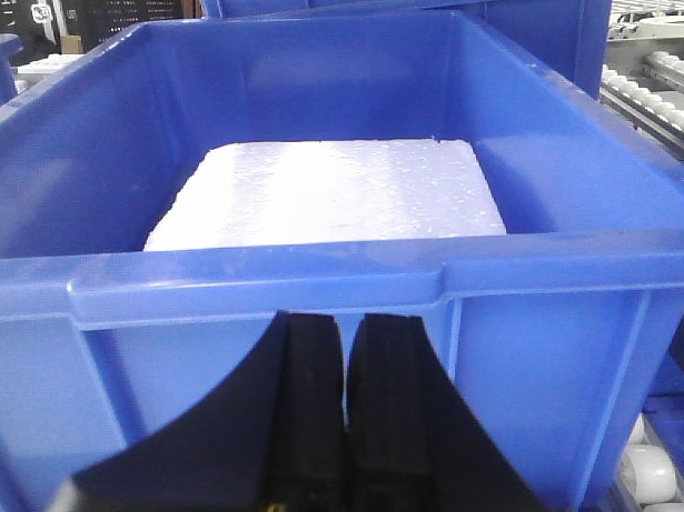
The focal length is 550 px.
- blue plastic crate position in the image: (323, 290)
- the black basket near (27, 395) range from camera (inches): not in the image
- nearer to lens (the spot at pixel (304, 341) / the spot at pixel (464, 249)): spot at pixel (304, 341)
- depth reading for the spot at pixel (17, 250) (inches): 11.9
